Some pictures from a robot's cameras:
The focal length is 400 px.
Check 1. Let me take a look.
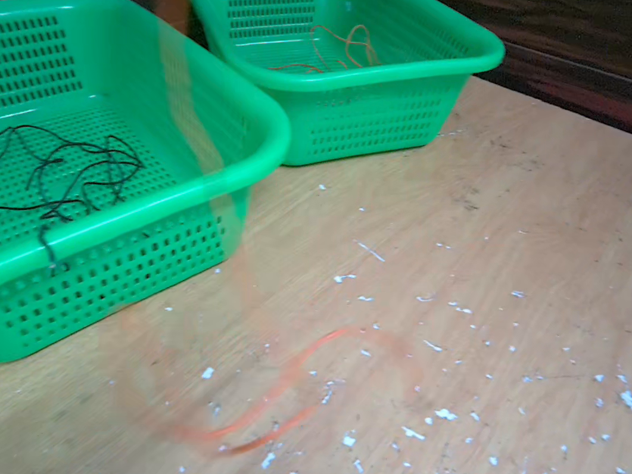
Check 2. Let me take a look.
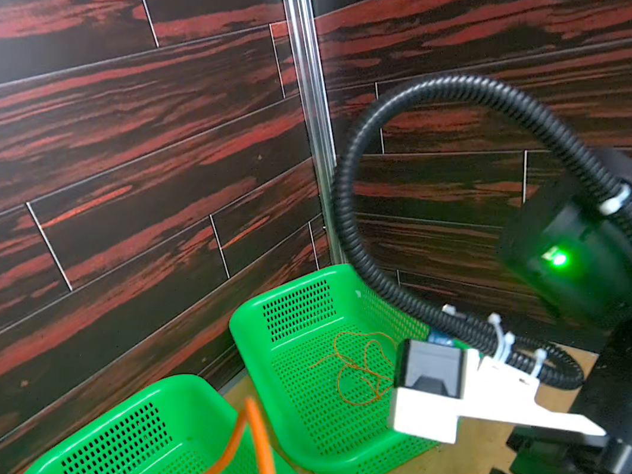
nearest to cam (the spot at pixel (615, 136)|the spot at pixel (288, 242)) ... the spot at pixel (615, 136)
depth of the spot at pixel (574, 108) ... 54.5 cm
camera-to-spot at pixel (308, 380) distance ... 63.2 cm
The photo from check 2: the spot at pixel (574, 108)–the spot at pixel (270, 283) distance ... 51.1 cm
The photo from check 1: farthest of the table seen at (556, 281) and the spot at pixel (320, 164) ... the spot at pixel (320, 164)
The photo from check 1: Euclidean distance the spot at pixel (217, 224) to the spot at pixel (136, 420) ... 12.0 cm
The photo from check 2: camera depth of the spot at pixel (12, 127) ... 41.5 cm
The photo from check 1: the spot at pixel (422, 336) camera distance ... 27.7 cm
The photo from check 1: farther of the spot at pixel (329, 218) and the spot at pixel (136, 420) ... the spot at pixel (329, 218)
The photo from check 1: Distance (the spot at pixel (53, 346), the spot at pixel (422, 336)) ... 24.3 cm
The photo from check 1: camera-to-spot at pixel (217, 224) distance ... 25.8 cm
